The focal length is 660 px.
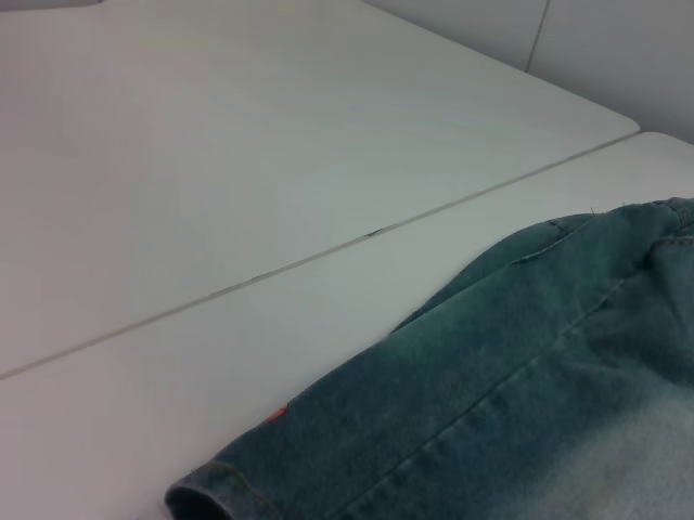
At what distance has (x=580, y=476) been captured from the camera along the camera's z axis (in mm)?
308

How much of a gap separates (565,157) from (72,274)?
0.494 m

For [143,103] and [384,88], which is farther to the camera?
[384,88]

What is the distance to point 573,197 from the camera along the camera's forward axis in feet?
1.994

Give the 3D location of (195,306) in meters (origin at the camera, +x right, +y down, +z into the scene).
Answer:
(-0.089, 0.026, 0.406)

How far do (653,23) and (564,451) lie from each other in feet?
2.112

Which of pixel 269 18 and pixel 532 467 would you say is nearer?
pixel 532 467

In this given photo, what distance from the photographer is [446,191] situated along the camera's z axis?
22.95 inches

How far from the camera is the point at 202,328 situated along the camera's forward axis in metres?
0.390

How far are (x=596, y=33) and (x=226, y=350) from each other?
683 mm

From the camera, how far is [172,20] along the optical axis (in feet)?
2.858

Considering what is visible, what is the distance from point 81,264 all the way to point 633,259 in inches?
14.32

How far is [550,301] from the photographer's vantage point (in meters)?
0.410

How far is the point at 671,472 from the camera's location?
307mm

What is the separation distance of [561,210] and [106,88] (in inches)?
17.65

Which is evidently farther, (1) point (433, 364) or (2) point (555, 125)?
(2) point (555, 125)

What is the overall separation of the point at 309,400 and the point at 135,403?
0.302 feet

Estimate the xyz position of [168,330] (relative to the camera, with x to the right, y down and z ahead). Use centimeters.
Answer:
(-10.0, 3.9, 38.5)

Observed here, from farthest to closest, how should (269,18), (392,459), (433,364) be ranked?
(269,18)
(433,364)
(392,459)

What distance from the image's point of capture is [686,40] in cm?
76.0

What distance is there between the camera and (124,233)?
458 mm

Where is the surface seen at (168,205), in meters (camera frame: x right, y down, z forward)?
(-0.129, -0.044, 0.497)

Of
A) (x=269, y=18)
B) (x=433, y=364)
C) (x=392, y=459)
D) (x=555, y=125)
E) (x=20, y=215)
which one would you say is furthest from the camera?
(x=269, y=18)
